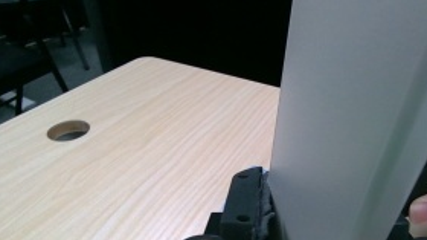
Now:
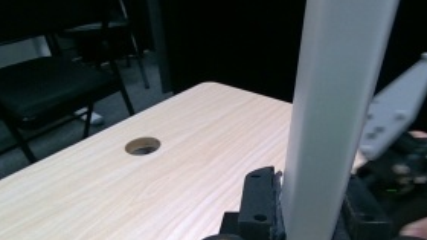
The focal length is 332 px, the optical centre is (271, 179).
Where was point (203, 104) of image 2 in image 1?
[139, 81]
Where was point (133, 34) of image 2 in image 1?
[64, 9]
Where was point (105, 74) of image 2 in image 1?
[33, 53]
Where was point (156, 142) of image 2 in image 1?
[85, 126]
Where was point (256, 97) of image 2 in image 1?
[199, 71]
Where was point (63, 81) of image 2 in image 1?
out of view
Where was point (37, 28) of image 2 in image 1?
out of view
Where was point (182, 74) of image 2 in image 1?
[123, 52]
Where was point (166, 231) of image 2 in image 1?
[97, 225]
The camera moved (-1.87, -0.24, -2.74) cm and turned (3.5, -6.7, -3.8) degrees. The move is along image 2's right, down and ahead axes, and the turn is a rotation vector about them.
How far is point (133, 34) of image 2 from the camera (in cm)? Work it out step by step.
In image 1: (64, 9)
Lens distortion: small
With the camera's turn undone = (64, 9) rotated by (-3.5, 6.7, 3.8) degrees = (129, 32)
Shift in x = 129 − 133 = -4 px, too small to triangulate
Estimated depth ≈ 213.5 cm
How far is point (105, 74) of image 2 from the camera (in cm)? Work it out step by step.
In image 1: (33, 53)
Lens distortion: small
With the camera's turn undone = (33, 53) rotated by (-3.5, 6.7, 3.8) degrees = (99, 71)
Shift in x = 99 − 105 = -6 px, too small to triangulate
Estimated depth ≈ 123.1 cm
